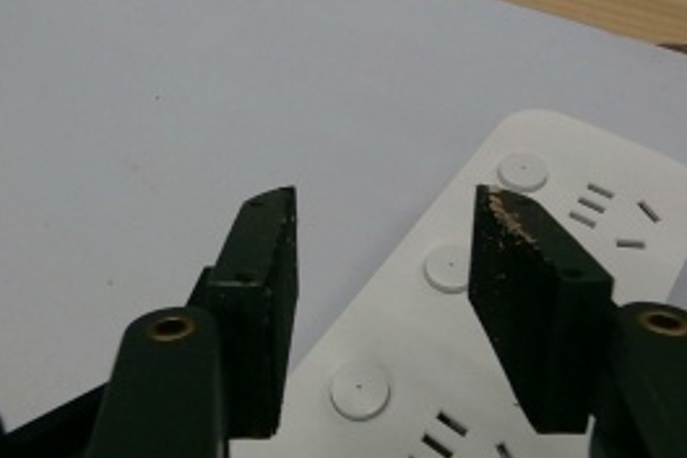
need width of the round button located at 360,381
1.4 cm
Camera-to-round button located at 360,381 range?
14.0 cm
